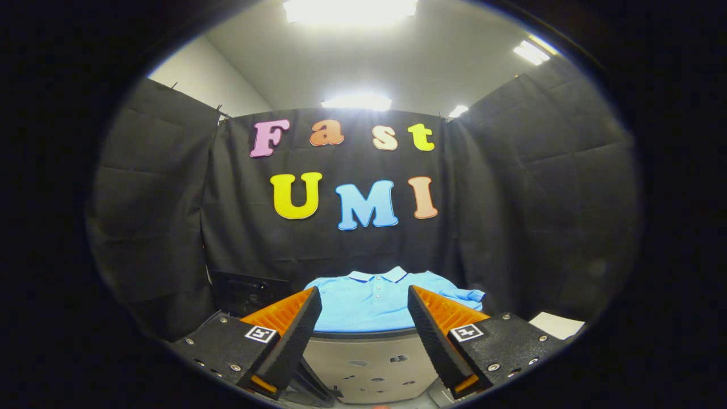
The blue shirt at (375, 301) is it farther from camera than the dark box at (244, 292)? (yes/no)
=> no
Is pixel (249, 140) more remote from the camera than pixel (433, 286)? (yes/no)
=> yes
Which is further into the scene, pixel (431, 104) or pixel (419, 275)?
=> Pixel (431, 104) is more distant.
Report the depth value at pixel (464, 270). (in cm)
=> Its depth is about 99 centimeters.
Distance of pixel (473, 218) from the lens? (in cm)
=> It's 99 centimeters away.
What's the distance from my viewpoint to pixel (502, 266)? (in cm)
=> Approximately 76 centimeters.
